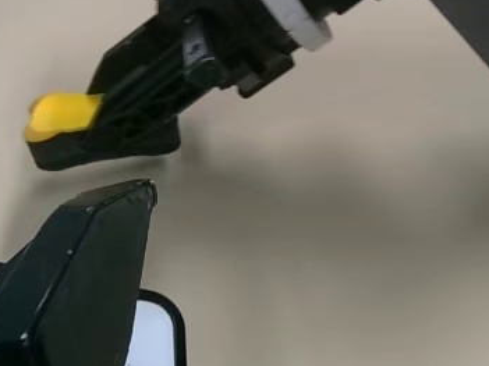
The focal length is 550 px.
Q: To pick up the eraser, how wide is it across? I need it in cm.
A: around 2.0 cm
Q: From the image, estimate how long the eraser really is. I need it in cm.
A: around 3.4 cm
